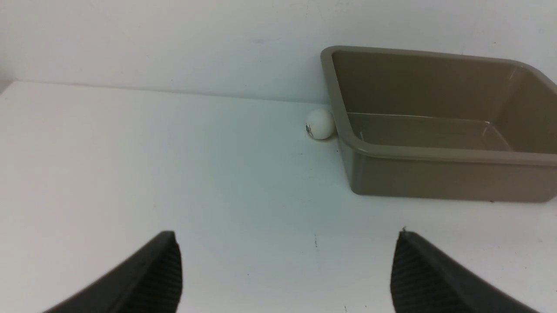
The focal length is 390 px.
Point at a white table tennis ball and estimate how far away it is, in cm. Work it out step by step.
Location: (320, 122)
Edge pixels: (320, 109), (320, 139)
Size in pixels = 139 - 109 = 30 px
Physical size: about 4.0 cm
Depth = focal length * physical size / size in pixels = 390 * 4.0 / 30 = 52.0 cm
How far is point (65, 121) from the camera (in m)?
0.500
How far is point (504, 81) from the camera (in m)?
0.570
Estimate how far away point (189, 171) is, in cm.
45.6
